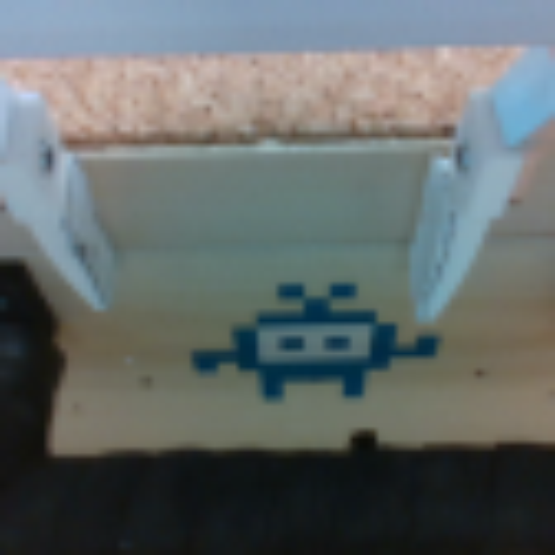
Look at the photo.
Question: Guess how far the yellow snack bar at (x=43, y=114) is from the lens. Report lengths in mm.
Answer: No yellow snack bar in this image.

Question: So how far away from us is the spot at pixel (x=260, y=221) in this picture (mm)?
Answer: Approximately 197 mm.

Question: From where the camera stands, is the spot at pixel (x=161, y=492) or the blue pixel-figure sticker at (x=307, y=346) closer?
Answer: The spot at pixel (x=161, y=492).

Question: depth of the spot at pixel (x=406, y=327)
Report lengths in mm.
Answer: Approximately 253 mm.

